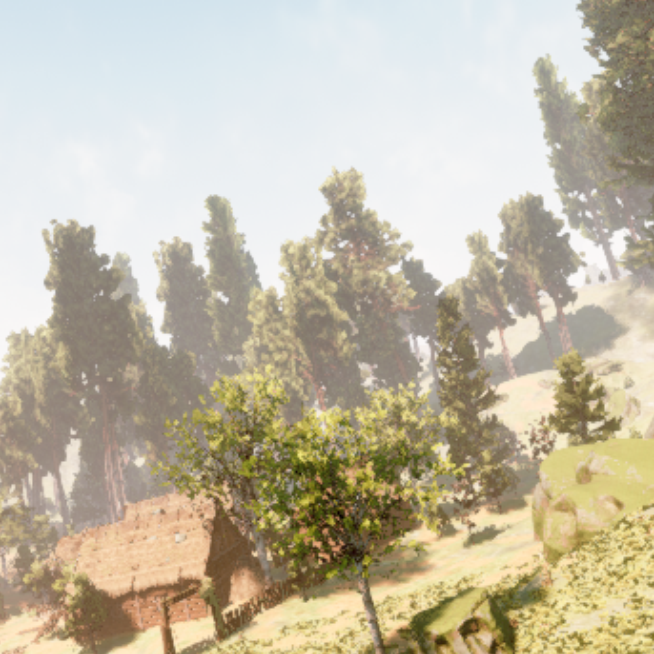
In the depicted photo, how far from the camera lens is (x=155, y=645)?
142ft

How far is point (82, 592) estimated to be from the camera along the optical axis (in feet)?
154

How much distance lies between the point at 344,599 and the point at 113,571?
2067 cm

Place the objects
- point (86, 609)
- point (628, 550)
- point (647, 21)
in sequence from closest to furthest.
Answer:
point (628, 550) < point (86, 609) < point (647, 21)

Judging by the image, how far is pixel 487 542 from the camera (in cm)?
4665

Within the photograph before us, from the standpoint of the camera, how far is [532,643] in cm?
2000

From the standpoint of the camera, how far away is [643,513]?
2635 centimetres

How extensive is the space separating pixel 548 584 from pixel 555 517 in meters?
8.62

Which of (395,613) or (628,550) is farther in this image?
(395,613)

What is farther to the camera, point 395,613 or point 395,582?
point 395,582

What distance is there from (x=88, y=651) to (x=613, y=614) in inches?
1630

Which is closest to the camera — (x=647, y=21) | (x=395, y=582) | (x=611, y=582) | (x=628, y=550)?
(x=611, y=582)

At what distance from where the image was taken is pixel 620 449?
32779 mm

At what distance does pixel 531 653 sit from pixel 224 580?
34.5 m

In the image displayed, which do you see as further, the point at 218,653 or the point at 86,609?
the point at 86,609

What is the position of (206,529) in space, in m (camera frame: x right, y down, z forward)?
(-9.63, 16.43, 49.14)

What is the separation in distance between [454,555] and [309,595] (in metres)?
11.3

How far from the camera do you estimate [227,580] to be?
4957 cm

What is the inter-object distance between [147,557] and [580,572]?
119 ft

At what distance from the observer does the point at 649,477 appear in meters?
29.8

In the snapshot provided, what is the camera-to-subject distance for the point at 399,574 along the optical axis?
148ft

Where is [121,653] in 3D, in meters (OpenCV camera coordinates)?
(-15.04, 24.02, 44.60)

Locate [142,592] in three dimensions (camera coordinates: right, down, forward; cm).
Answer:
(-1435, 2077, 4747)
